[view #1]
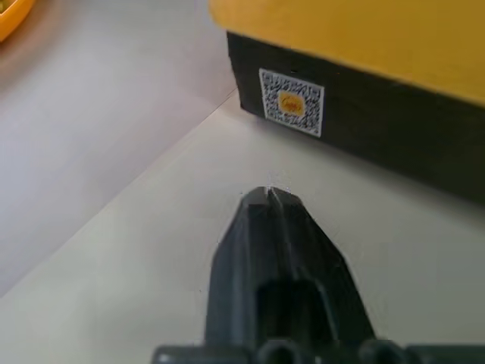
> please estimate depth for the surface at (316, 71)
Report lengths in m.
0.095
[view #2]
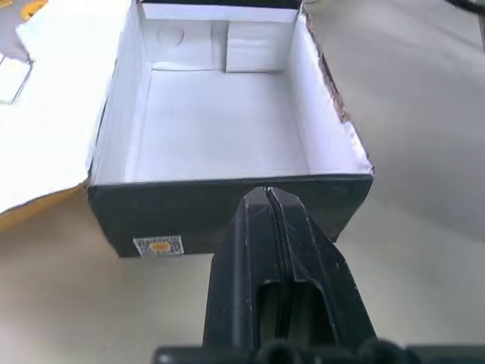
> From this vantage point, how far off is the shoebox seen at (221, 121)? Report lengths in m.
0.232
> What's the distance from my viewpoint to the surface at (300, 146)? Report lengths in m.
0.223
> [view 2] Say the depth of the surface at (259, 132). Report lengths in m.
0.229
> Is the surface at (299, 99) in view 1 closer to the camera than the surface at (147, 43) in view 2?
yes
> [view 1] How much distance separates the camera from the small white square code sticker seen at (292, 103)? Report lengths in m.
0.112
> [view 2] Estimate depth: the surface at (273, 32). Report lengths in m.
0.236
